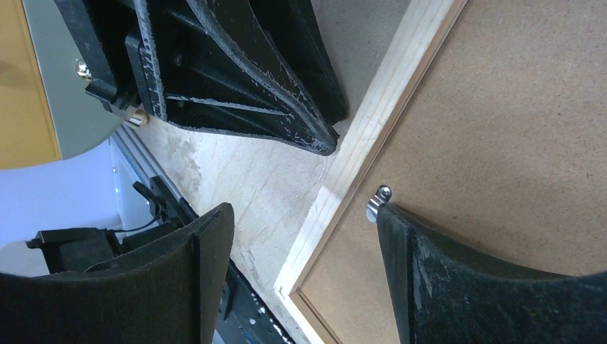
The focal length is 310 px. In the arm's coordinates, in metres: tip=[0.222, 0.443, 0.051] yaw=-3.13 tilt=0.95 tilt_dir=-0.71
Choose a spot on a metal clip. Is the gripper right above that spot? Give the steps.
Metal clip: pixel (382, 195)
Going straight down, the gripper lands at: (334, 197)
Gap right in the image ≈ 0.023 m
Gap up in the image ≈ 0.006 m
Image right, in the arm's axes = (cos(yaw), sin(yaw)) = (cos(-3.13), sin(-3.13)) = (-1.000, -0.012)
Image up, in the arm's axes = (-sin(yaw), cos(yaw)) = (0.012, -1.000)
Move = gap right * image right + gap up * image up = 0.023 * (-1.000, -0.012) + 0.006 * (0.012, -1.000) = (-0.023, -0.006) m
Target = tip + move = (0.222, 0.443) + (-0.023, -0.006) = (0.199, 0.437) m
Length of the move = sqrt((-0.023)^2 + (-0.006)^2) = 0.024 m
Lined up (within 0.02 m)? 0.024 >= 0.02, so no
